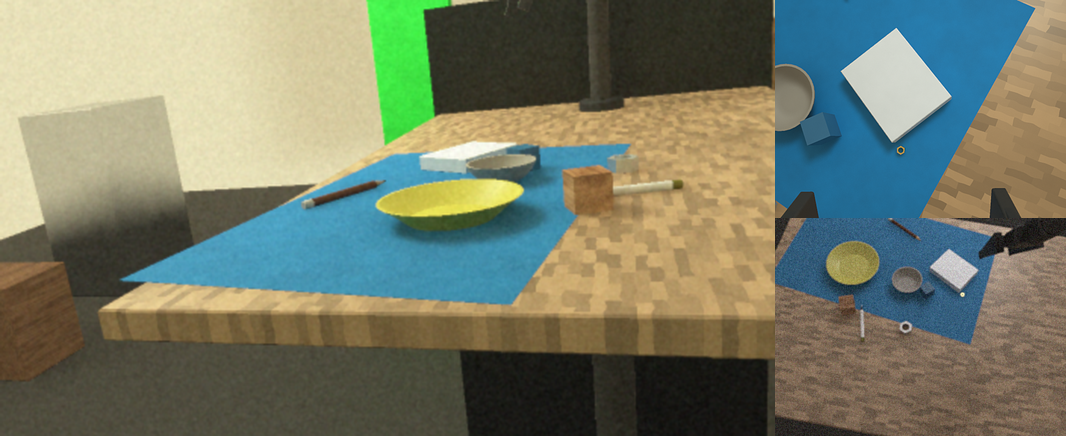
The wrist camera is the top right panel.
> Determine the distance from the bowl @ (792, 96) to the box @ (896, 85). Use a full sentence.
The distance separating the bowl @ (792, 96) and the box @ (896, 85) is roughly 15.2 cm.
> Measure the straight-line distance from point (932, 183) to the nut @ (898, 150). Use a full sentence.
The real-world distance between point (932, 183) and the nut @ (898, 150) is approximately 6.0 cm.
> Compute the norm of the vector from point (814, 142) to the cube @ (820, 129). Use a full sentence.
The distance from point (814, 142) to the cube @ (820, 129) is 1.8 cm.
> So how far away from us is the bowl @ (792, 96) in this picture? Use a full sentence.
The camera is separated from the bowl @ (792, 96) by 33.1 cm.
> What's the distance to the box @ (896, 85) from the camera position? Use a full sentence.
The box @ (896, 85) sits 29.7 cm from the camera.
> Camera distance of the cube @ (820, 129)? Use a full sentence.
From the viewpoint of this photo, the cube @ (820, 129) is 29.1 cm away.
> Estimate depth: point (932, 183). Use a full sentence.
Point (932, 183) appears at a camera distance of 29.8 cm.
